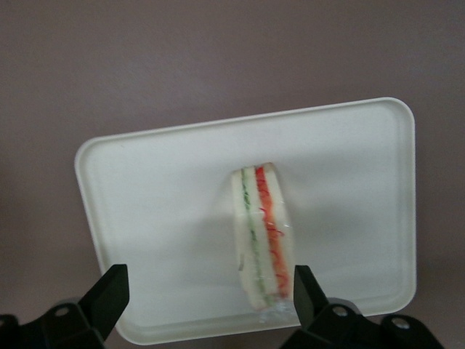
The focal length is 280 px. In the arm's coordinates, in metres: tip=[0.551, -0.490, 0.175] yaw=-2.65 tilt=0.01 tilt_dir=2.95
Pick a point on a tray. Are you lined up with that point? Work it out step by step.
Tray: at (155, 187)
Spot straight below the gripper: (222, 198)
Gap right in the picture ~ -0.077 m
Gap up in the picture ~ 0.013 m
Picture right, in the arm's axes = (cos(yaw), sin(yaw)) = (cos(-2.65), sin(-2.65)) = (-0.882, -0.472)
Picture up, in the arm's axes = (-sin(yaw), cos(yaw)) = (0.472, -0.882)
Move = gap right * picture right + gap up * picture up = -0.077 * (-0.882, -0.472) + 0.013 * (0.472, -0.882) = (0.074, 0.025) m
Goal = tip + move = (0.551, -0.490) + (0.074, 0.025) = (0.625, -0.465) m
Length of the move = sqrt(0.074**2 + 0.025**2) = 0.078 m
Lined up (within 0.02 m)? 0.078 >= 0.02, so no
